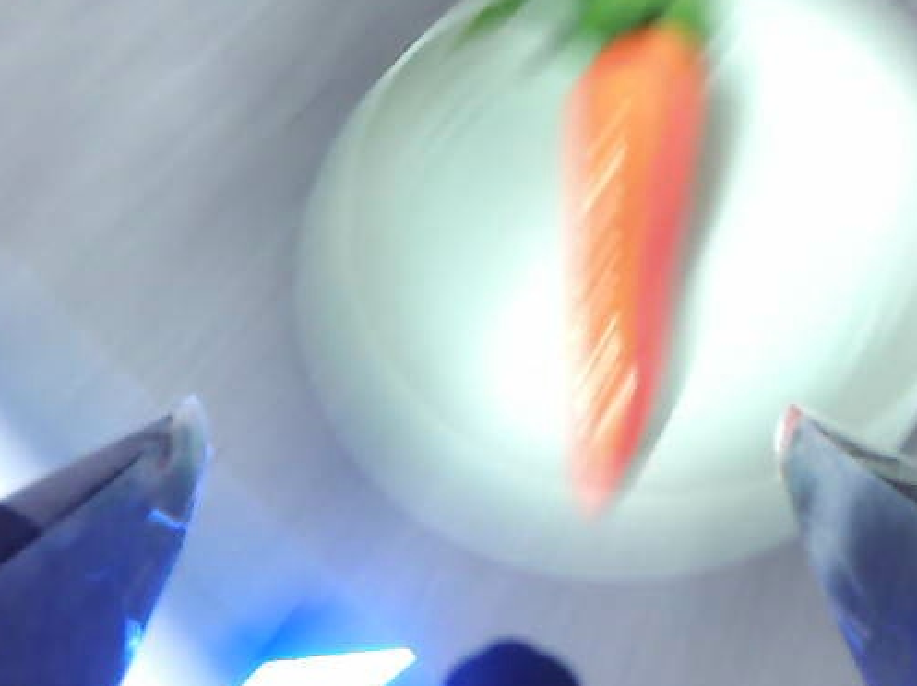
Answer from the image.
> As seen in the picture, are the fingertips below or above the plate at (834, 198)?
In the picture, the fingertips are below the plate at (834, 198).
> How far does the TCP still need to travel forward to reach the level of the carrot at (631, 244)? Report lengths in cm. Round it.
The carrot at (631, 244): 11 centimeters.
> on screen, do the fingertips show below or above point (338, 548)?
The fingertips appear above point (338, 548) in the picture.
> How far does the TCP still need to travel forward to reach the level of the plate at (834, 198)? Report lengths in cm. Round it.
The plate at (834, 198): 13 centimeters.
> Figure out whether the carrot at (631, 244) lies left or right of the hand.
I'm going with right.
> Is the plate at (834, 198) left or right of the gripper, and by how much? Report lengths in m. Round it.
Looks like 0.10 meters right.
